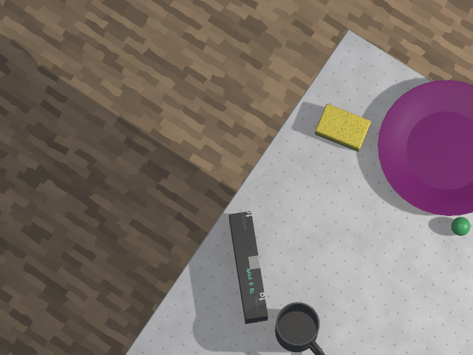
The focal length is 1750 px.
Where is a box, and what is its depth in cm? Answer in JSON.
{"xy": [248, 267], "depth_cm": 321.8}
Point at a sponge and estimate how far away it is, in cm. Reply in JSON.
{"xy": [342, 127], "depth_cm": 330.6}
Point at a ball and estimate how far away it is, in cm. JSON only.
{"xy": [460, 226], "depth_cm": 325.0}
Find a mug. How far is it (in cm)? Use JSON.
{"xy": [298, 328], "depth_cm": 323.3}
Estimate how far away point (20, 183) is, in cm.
399.3
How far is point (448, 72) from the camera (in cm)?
405.9
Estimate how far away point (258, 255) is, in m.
3.224
